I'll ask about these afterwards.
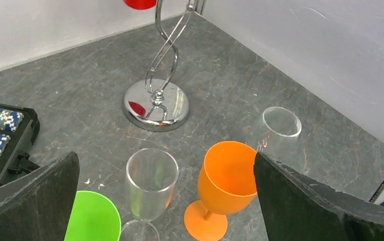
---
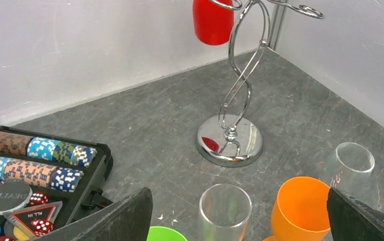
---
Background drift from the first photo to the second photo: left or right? right
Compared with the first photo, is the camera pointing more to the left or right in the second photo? left
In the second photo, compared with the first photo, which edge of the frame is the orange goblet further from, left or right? left
